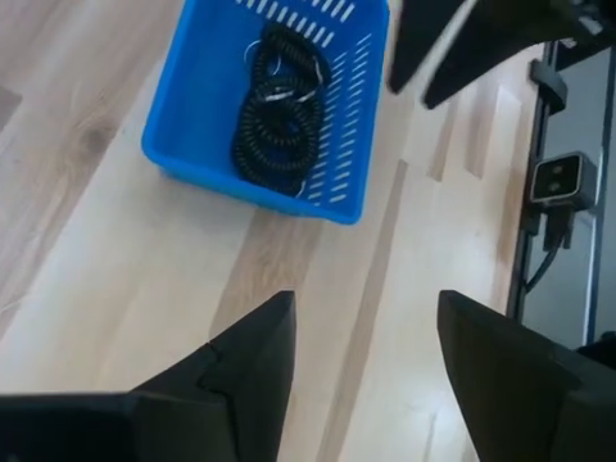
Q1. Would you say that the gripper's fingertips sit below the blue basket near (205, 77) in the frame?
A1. Yes.

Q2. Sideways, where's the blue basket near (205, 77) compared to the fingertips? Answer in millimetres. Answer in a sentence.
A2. Lining my fingers up with the blue basket takes a sideways move of 91 mm left.

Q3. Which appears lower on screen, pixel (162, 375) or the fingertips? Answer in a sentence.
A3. In the frame, pixel (162, 375) appears lower than the fingertips.

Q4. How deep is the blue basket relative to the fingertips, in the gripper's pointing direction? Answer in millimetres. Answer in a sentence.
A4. The approach-axis offset between the TCP and the blue basket is 178 mm.

